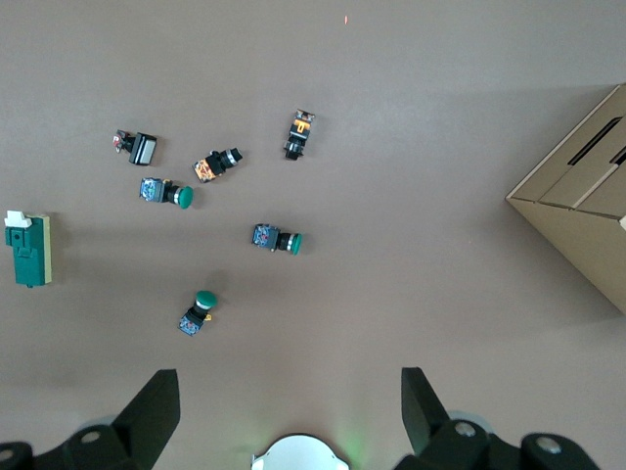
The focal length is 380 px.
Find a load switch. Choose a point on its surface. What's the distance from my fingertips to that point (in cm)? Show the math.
Where the fingertips would meet: at (290, 374), depth ≈ 16.4 cm
Load switch: at (28, 250), depth ≈ 63.0 cm
Ahead = object depth - fingertip depth = 63.0 - 16.4 = 46.6 cm
Right of the fingertips ≈ -47.1 cm
Down from the fingertips ≈ -3.7 cm
Total distance = √(ahead² + right² + down²) = √(46.6² + (-47.1)² + (-3.7)²) = 66.4 cm
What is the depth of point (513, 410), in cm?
70.8
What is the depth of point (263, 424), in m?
0.727
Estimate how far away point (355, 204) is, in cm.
64.1
